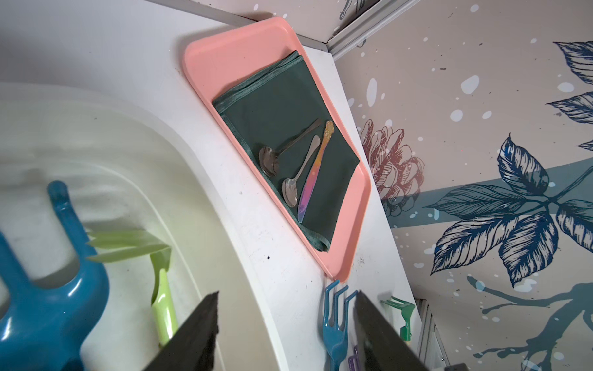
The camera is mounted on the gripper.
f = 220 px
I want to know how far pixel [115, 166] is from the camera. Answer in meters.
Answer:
I'd estimate 0.154 m.
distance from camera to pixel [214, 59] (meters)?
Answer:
It's about 0.266 m away.
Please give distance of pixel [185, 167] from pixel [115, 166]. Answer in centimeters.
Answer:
Around 6.1 cm.
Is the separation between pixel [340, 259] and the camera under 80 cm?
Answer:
yep
